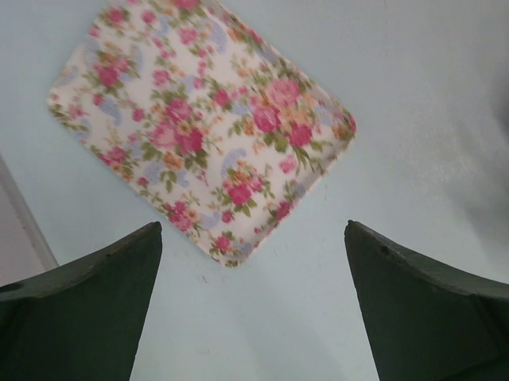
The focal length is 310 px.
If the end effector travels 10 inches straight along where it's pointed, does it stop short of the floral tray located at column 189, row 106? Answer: No
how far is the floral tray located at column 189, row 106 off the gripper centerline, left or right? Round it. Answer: 3 inches to the left
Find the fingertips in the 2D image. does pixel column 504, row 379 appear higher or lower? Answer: Lower
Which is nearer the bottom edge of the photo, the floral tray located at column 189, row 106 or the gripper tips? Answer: The gripper tips
